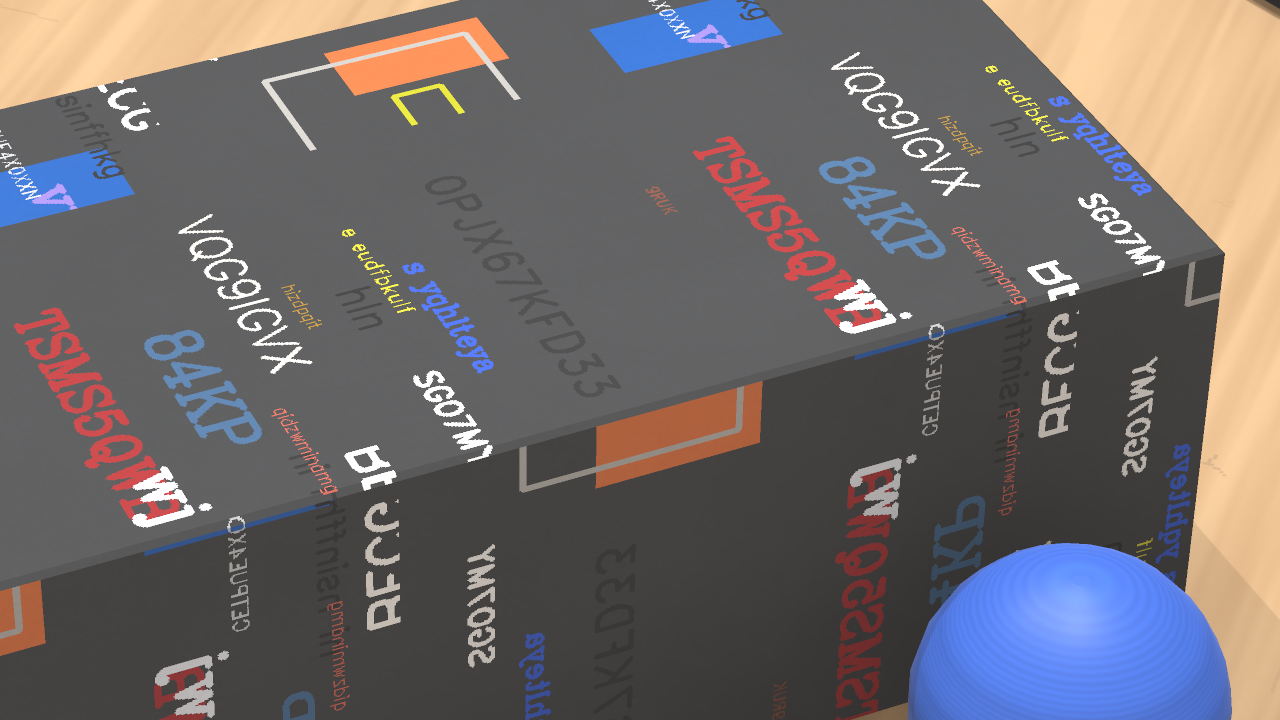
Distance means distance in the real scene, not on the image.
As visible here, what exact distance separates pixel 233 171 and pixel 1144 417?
0.129 m

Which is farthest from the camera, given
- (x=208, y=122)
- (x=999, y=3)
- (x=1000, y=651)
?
(x=999, y=3)

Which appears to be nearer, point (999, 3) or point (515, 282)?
point (515, 282)

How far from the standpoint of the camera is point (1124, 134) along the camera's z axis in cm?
75.9

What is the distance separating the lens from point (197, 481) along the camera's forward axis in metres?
0.578

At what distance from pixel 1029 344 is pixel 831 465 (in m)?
0.031

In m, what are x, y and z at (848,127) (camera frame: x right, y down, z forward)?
(0.029, -0.032, 0.642)

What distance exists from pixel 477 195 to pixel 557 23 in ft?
0.144

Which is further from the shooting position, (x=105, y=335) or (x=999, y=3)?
(x=999, y=3)

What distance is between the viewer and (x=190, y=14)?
2.565ft

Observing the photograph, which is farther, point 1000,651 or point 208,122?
point 208,122

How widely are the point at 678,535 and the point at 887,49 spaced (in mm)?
90

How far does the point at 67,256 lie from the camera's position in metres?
0.615

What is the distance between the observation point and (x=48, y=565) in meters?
0.564

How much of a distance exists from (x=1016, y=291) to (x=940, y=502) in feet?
0.106

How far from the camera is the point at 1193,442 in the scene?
2.101 feet

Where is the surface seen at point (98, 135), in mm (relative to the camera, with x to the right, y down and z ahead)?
(-74, -31, 637)

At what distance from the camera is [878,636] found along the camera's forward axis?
635mm

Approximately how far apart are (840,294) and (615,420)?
0.040 meters

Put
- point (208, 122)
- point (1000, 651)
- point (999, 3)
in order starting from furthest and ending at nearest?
point (999, 3) > point (208, 122) > point (1000, 651)

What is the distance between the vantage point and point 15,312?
0.605 meters

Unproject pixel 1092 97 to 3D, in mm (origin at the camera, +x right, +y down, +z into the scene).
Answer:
(75, -43, 767)

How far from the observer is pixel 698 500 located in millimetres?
605
